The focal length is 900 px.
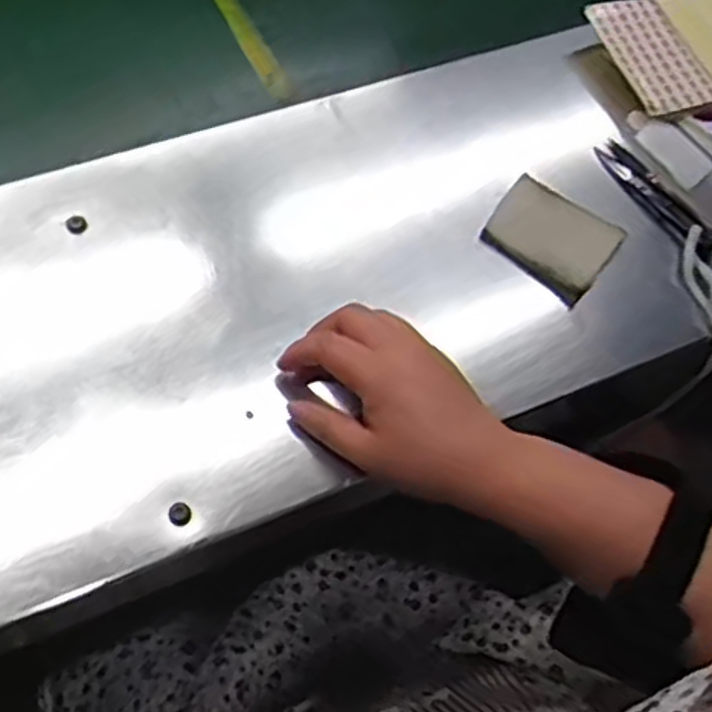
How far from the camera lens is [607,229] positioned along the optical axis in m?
0.580

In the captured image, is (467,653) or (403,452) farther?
(467,653)

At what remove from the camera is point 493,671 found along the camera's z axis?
0.548 meters

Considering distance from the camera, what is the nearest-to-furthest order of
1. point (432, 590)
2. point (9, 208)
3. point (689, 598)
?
point (689, 598)
point (9, 208)
point (432, 590)

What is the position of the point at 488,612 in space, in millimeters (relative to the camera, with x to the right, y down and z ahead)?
(82, 159, 571)

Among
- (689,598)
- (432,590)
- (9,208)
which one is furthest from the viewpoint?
(432,590)

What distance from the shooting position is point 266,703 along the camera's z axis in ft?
1.862

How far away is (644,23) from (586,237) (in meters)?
0.199

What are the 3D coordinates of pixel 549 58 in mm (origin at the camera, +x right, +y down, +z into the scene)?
(143, -220, 669)

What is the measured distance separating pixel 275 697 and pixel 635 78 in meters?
0.488

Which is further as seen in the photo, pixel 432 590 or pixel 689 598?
pixel 432 590

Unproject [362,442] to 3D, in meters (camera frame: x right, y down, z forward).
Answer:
(0.003, 0.044, 0.460)

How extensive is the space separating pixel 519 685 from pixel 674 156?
1.186 feet

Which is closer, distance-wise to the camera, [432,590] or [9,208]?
[9,208]

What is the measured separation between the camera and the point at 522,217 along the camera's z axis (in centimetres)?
56.6

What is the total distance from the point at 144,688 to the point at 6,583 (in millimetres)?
189

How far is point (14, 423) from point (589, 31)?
1.561 feet

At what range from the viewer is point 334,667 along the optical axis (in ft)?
1.970

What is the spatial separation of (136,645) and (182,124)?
36.3 centimetres

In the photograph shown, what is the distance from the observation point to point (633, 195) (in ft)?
2.004

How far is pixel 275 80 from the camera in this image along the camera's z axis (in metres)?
0.675

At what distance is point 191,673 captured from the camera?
57.5cm

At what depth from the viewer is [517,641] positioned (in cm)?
54.8
